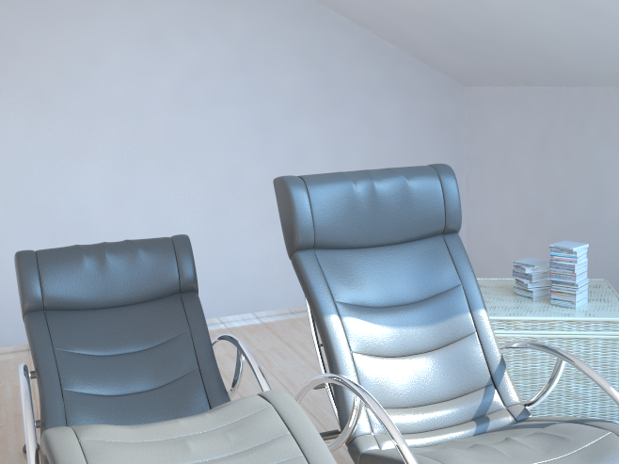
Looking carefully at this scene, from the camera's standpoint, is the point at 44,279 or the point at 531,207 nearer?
the point at 44,279

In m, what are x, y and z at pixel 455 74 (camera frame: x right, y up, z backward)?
(1.02, 1.09, -5.80)

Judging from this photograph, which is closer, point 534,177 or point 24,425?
point 24,425

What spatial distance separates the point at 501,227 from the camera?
574cm

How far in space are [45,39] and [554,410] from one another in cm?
353

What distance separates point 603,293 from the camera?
416 cm

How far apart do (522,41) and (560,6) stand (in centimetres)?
71

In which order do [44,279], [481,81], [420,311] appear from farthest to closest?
1. [481,81]
2. [44,279]
3. [420,311]

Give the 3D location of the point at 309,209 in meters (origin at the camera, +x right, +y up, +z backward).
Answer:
(0.00, 0.08, -3.14)

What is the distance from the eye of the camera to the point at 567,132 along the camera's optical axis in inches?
196

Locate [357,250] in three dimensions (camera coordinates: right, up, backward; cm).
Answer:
(18, -7, -324)

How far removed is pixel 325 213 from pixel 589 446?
49.7 inches

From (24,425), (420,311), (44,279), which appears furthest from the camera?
(44,279)

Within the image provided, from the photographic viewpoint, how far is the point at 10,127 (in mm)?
4980

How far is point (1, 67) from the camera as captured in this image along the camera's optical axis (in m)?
4.91

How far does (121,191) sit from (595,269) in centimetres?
292

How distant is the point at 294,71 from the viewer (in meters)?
5.54

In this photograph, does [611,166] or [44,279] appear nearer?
[44,279]

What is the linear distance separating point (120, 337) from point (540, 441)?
5.54ft

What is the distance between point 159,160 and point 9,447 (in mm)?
2118

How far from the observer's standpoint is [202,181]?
17.9ft

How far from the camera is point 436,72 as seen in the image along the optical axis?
5.91 m

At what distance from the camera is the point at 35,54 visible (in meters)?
4.96
